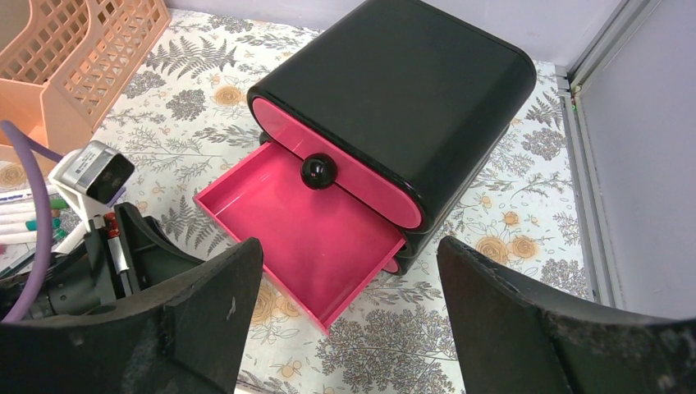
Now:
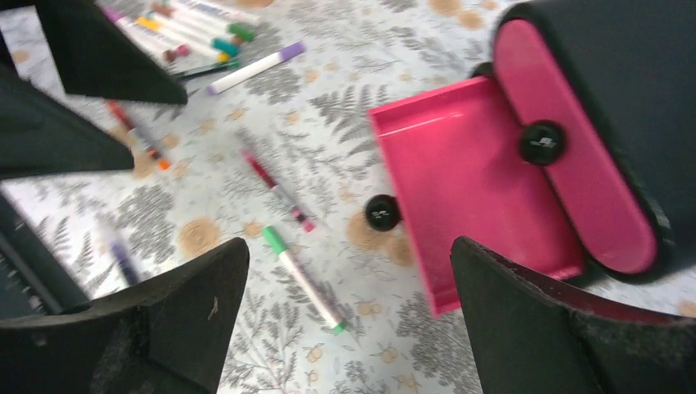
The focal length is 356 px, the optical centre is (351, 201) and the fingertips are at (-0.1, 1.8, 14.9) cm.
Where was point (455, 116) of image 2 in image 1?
[266, 177]
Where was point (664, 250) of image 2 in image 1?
[420, 202]
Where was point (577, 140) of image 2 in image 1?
[338, 158]
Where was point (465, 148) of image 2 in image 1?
[288, 197]
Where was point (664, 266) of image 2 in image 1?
[427, 211]
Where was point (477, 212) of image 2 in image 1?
[322, 236]
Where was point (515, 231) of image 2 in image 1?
[357, 236]
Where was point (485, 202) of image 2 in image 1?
[324, 226]
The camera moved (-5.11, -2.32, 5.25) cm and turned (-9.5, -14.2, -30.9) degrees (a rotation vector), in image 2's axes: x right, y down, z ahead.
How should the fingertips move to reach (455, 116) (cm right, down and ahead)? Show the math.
Match in image 1: (266, 177)
Lens distortion: small
Without the rotation = (266, 177) rotated by (9.5, 14.2, 30.9) degrees = (391, 102)
Shift in x = 391 - 455 = -64 px
Pixels from centre = 391 - 351 = 40 px
Depth = (focal length * move right - pixels from centre * move ahead) / shift = (356 * (-5.11) - 40 * 5.25) / (-64) = (-1819.16 - 210) / (-64) = -2029.16 / (-64) = 31.7 cm
Right of the camera = (x - centre x) * depth / focal length = (455 - 351) * 31.7 / 356 = 9.3 cm
Down from the camera = (y - centre y) * depth / focal length = (116 - 201) * 31.7 / 356 = -7.6 cm
From the fingertips = (right, down, depth) - fingertips = (9.3, -7.6, 31.7) - (-0.1, 1.8, 14.9) = (9.4, -9.4, 16.8) cm
Between the fingers? no
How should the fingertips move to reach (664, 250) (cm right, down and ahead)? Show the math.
Match in image 1: (420, 202)
Lens distortion: small
Without the rotation = (420, 202) rotated by (9.5, 14.2, 30.9) degrees = (519, 206)
Shift in x = 519 - 664 = -145 px
Pixels from centre = 519 - 351 = 168 px
Depth = (focal length * move right - pixels from centre * move ahead) / shift = (356 * (-5.11) - 168 * 5.25) / (-145) = (-1819.16 - 882) / (-145) = -2701.16 / (-145) = 18.6 cm
Right of the camera ≈ 16.6 cm
Down from the camera ≈ 2.6 cm
From the fingertips = (right, down, depth) - fingertips = (16.6, 2.6, 18.6) - (-0.1, 1.8, 14.9) = (16.7, 0.8, 3.7) cm
Between the fingers? no
